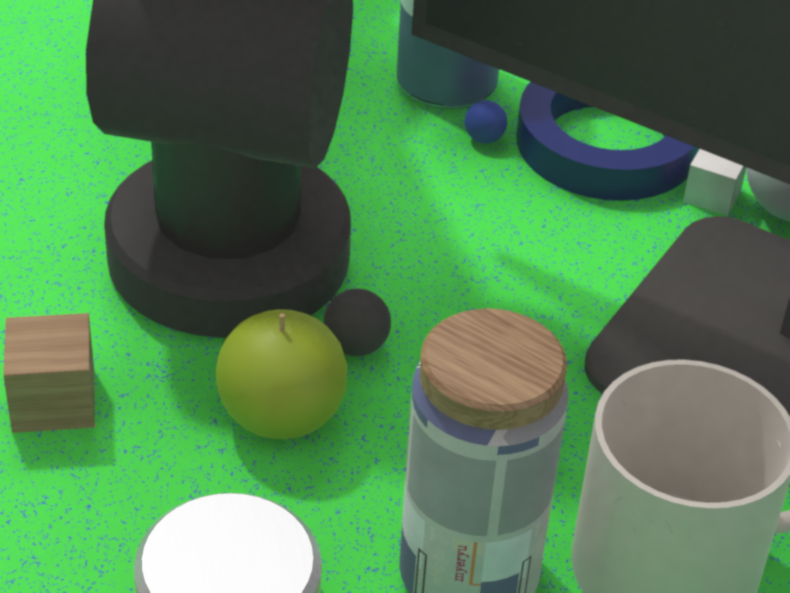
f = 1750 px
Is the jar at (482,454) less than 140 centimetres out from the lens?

yep

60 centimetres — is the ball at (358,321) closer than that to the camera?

nope

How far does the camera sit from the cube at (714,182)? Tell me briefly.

From the viewpoint of this photo, the cube at (714,182) is 103.6 centimetres away.

